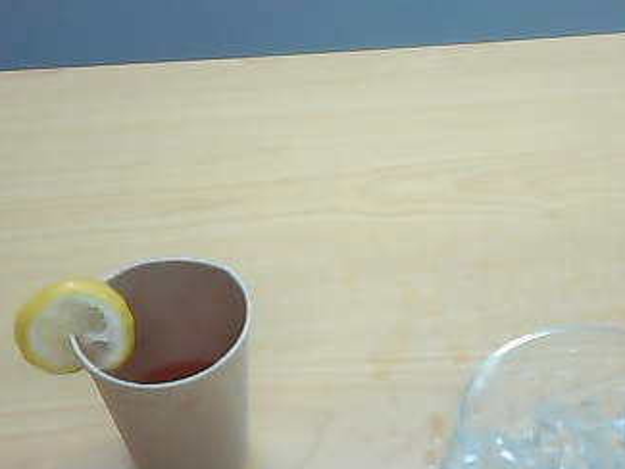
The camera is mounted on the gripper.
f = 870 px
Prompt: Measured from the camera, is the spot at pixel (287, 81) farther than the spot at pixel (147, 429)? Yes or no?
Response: Yes

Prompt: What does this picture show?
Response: A pale cup holding a little red liquid, with a lemon slice on its rim, stands on a light wood surface near a clear container that is partly out of view.

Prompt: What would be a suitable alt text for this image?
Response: A cup of red drink garnished with a lemon slice, beside a clear container on a wooden surface.

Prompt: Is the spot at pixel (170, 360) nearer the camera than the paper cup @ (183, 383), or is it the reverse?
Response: The paper cup @ (183, 383)

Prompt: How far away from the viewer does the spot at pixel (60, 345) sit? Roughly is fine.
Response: 359mm

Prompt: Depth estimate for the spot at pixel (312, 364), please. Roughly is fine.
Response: 465mm

